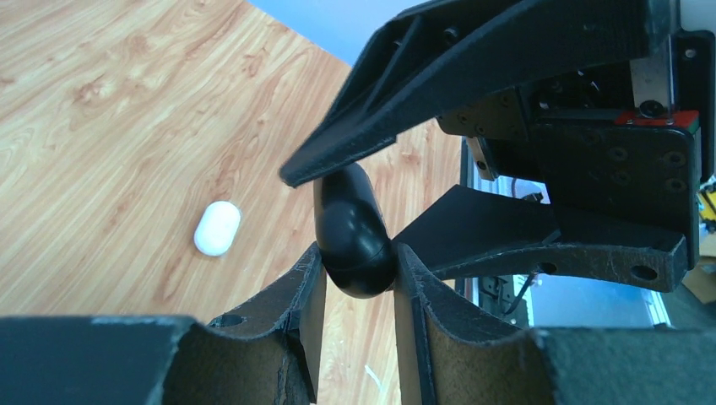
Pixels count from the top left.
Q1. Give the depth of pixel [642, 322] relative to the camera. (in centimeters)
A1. It's 77.8 centimeters away.

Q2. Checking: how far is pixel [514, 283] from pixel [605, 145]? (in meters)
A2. Estimated: 0.557 meters.

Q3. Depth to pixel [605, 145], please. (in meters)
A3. 0.120 meters.

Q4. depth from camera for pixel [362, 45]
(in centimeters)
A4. About 73.2 centimeters.

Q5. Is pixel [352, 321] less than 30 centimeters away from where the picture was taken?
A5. no

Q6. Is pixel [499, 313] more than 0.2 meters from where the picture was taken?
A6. yes

